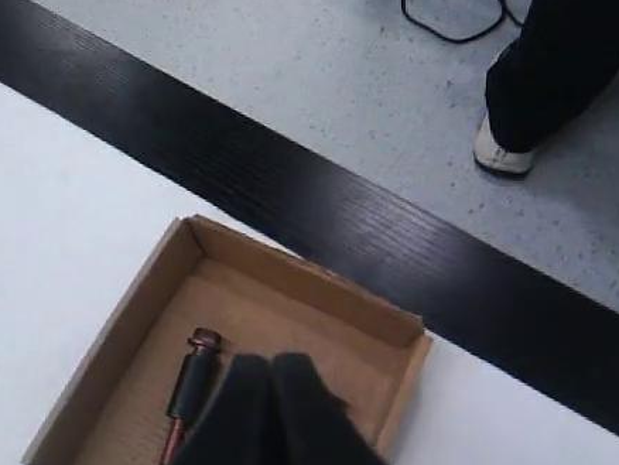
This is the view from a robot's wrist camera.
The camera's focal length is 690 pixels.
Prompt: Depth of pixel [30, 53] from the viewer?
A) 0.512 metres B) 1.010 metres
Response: A

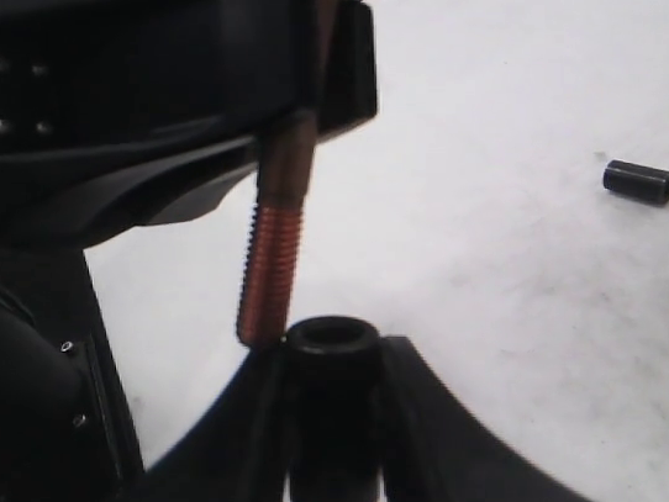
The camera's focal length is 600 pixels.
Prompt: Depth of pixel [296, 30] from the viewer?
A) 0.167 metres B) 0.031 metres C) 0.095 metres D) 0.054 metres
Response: C

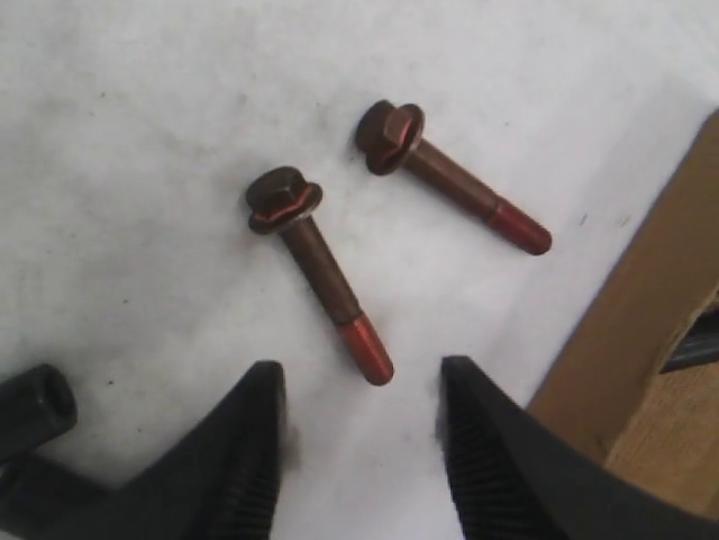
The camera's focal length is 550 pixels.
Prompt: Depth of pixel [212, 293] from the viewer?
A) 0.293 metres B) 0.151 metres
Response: B

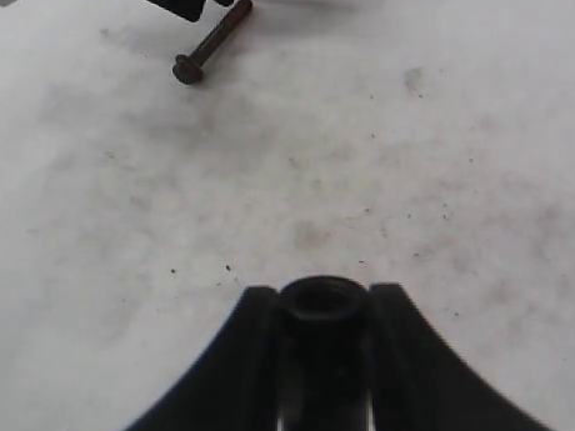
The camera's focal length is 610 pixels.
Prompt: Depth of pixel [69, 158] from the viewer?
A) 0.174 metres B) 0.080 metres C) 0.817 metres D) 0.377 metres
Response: D

